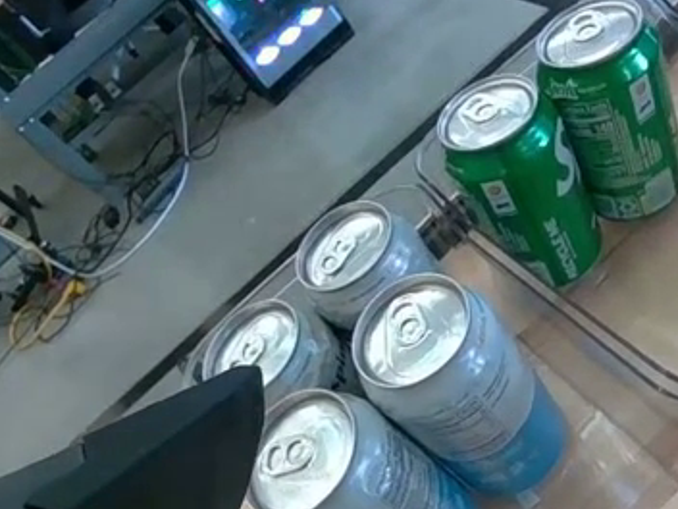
Q: If the image were mistakenly rotated a full 360 degrees, which side of centre would the green can at (598,45) land on, right or left?
A: right
Q: To put a marker next to the green can at (598,45) on the side nearest the silver-topped can at (357,500), should it go on the left or right of the green can at (598,45) in the photo?
A: left
